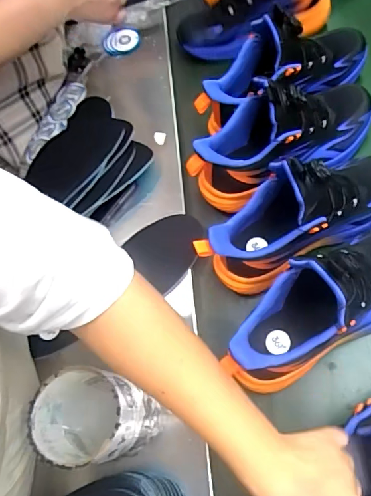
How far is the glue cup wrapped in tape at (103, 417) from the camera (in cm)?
40.9
